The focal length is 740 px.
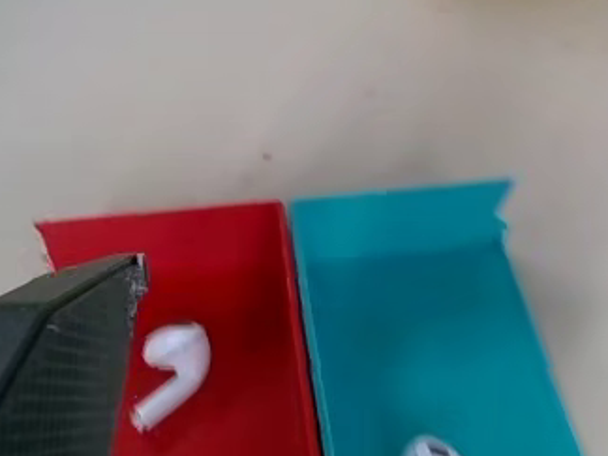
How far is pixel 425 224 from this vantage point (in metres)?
0.250

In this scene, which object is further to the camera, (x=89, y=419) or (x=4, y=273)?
(x=4, y=273)

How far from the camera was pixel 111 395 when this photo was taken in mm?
91

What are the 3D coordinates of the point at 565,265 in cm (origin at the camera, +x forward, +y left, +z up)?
(26.3, -9.5, -1.4)

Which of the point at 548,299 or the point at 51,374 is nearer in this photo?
the point at 51,374

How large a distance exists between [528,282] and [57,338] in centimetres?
20.7

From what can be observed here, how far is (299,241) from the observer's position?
0.245m

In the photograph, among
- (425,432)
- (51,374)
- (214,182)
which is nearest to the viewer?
(51,374)

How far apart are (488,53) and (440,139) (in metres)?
0.065

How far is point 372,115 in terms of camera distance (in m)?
0.306

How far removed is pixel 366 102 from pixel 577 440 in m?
0.159

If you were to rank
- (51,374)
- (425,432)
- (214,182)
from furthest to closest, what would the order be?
(214,182) > (425,432) > (51,374)

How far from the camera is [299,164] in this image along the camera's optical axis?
28.9 centimetres

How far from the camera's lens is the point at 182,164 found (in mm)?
289

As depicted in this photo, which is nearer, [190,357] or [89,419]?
[89,419]

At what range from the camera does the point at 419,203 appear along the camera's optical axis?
0.798ft

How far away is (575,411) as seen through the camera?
0.225m

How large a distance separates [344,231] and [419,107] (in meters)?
0.089

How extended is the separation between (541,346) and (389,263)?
58 millimetres

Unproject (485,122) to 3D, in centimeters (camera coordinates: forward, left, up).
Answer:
(30.8, -7.7, 4.4)

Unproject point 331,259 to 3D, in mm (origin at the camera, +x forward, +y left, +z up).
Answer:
(256, -10, -11)

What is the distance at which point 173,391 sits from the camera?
0.719 feet
